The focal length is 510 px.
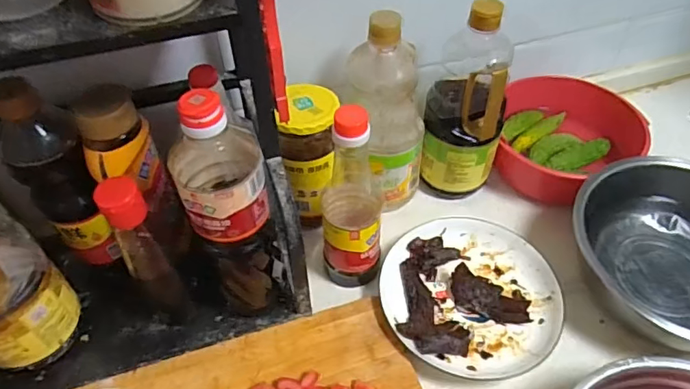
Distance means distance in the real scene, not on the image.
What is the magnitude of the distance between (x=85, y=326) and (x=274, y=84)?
353mm

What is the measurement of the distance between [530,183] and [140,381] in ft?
1.773

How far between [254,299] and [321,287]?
83mm

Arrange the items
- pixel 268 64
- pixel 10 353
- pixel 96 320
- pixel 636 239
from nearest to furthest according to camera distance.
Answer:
pixel 268 64, pixel 10 353, pixel 96 320, pixel 636 239

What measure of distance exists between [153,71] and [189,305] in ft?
0.843

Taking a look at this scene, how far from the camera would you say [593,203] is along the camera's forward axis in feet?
2.143

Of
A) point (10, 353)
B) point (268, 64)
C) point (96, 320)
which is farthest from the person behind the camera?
point (96, 320)

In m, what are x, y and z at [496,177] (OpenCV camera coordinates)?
(0.214, -0.025, 0.715)

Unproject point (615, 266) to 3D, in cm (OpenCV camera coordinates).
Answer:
(33.2, 8.8, 62.0)

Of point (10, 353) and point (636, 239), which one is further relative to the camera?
point (636, 239)

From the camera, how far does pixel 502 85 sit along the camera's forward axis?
554 mm

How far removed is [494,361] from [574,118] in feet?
1.408

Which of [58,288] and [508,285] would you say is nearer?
[58,288]

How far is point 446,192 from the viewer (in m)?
0.696

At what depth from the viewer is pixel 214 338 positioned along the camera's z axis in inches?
21.73

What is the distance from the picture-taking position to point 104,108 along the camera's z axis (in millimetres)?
459

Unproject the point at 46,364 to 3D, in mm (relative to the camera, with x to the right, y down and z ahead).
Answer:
(-313, 179, 535)

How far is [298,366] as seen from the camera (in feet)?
1.758

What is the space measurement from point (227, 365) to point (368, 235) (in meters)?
0.202

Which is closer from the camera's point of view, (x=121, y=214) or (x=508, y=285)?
(x=121, y=214)

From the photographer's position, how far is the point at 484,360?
54.2 centimetres

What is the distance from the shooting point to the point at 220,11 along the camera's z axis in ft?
1.201

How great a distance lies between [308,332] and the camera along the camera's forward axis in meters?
0.553
